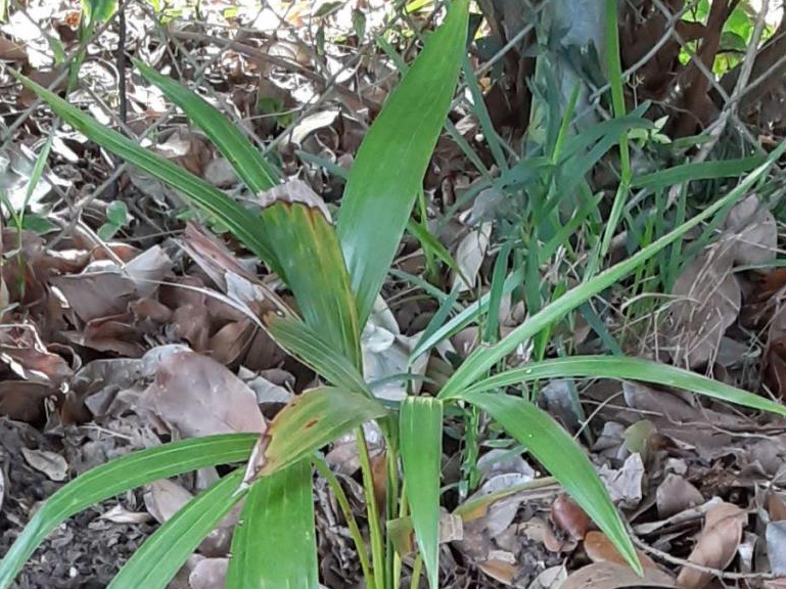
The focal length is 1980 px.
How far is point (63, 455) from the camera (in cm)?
91.1
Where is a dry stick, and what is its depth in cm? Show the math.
Location: (698, 565)
Edges: (632, 540), (778, 578)
Apparent span = sqrt((778 - 632)^2 + (578 - 540)^2) = 151 px
True span: about 6.2 cm
Distance = focal length * true span / apparent span = 1980 * 6.2 / 151 = 81.3 cm
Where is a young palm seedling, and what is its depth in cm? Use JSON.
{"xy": [314, 420], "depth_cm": 57.0}
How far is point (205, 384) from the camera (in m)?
0.873
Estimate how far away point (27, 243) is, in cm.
99.9
